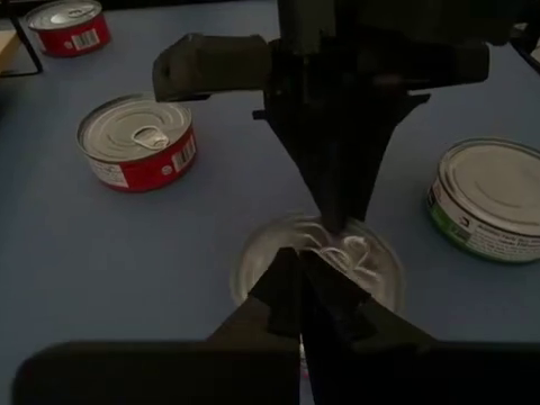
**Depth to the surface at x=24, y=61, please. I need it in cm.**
The camera is 40.2cm from the surface at x=24, y=61.

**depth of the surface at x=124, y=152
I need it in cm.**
It's 25.3cm away.

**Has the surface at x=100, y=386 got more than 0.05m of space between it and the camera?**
no

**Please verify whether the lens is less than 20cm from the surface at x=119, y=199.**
no

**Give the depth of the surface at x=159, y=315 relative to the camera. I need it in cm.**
20.4cm from the camera.

